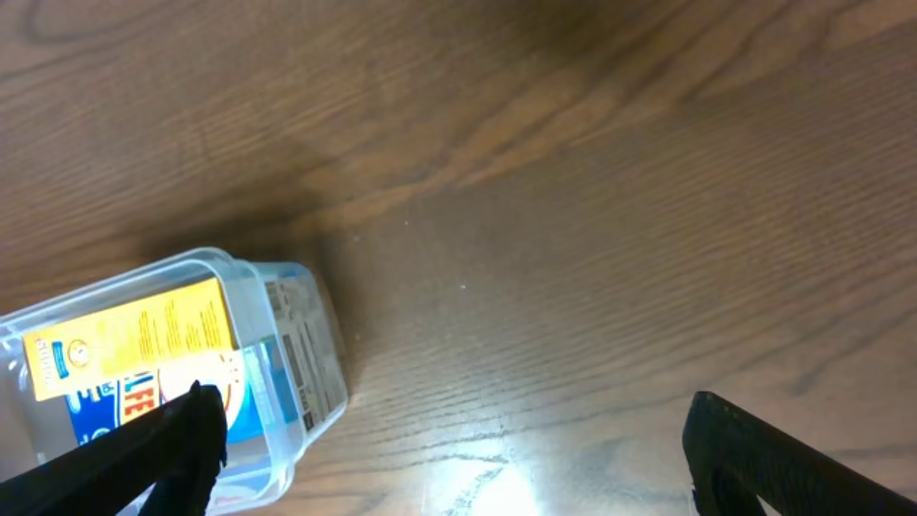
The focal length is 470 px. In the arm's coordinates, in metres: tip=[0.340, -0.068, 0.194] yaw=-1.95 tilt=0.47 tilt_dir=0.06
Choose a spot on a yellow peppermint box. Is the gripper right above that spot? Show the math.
Yellow peppermint box: at (116, 343)
Spot straight below the gripper: (524, 309)
Offset right in the image ≈ -0.217 m
Offset up in the image ≈ -0.017 m
Image right, in the arm's axes = (cos(yaw), sin(yaw)) = (cos(-1.95), sin(-1.95)) = (-0.370, -0.929)
Image up, in the arm's axes = (-sin(yaw), cos(yaw)) = (0.929, -0.370)
Move = offset right × image right + offset up × image up = -0.217 × (-0.370, -0.929) + (-0.017) × (0.929, -0.370) = (0.064, 0.208) m
Goal = tip + move = (0.340, -0.068) + (0.064, 0.208) = (0.404, 0.140) m
Distance to move = √(0.064² + 0.208²) = 0.218 m
Lined up (within 0.02 m)? 0.218 ≥ 0.02, so no
